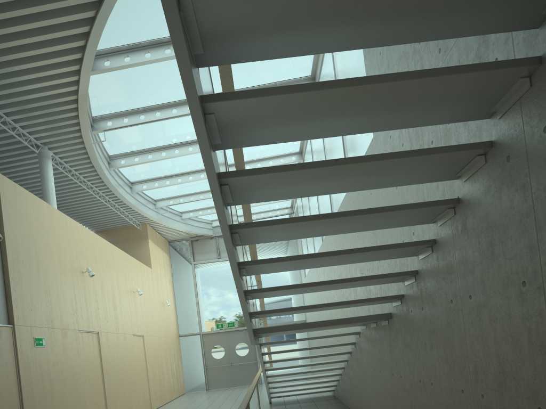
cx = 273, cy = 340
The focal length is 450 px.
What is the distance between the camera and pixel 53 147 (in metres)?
8.09

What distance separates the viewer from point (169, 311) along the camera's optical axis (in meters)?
15.5

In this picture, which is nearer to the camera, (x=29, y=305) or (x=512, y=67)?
(x=512, y=67)

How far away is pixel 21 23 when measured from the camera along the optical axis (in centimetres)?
507

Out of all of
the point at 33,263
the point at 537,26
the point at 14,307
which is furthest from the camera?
the point at 33,263

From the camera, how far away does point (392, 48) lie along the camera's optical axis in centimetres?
390

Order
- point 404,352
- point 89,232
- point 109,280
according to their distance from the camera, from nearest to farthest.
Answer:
point 404,352, point 89,232, point 109,280

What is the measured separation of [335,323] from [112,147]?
23.6 feet

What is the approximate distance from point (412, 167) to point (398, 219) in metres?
0.57

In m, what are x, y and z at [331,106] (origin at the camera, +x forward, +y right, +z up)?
(2.15, 0.28, 1.11)

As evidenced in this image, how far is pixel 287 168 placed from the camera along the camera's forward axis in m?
2.48

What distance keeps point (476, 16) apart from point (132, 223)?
1226 centimetres

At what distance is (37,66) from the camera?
592cm

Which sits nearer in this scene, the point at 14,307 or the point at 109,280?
the point at 14,307

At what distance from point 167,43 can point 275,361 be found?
5050mm

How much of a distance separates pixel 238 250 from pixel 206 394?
37.2ft

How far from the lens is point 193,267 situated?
54.9ft

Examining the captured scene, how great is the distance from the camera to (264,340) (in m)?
16.7

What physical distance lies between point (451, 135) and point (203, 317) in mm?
14289

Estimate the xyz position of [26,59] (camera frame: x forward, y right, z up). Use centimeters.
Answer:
(571, -311, 354)

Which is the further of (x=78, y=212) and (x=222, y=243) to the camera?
(x=222, y=243)

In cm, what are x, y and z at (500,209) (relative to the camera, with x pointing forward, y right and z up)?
(247, 124, 71)

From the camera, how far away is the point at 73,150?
8311mm
